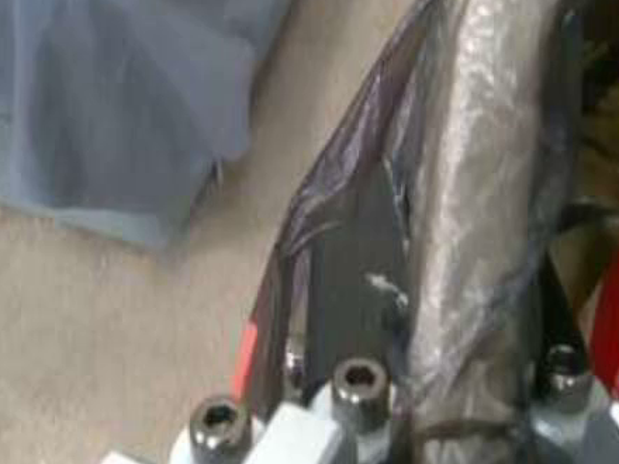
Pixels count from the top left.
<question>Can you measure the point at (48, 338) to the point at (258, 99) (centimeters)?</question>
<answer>About 27.1 cm</answer>
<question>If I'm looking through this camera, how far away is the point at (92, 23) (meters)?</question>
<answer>About 0.416 m</answer>
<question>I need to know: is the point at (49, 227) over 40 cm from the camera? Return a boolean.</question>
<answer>True</answer>
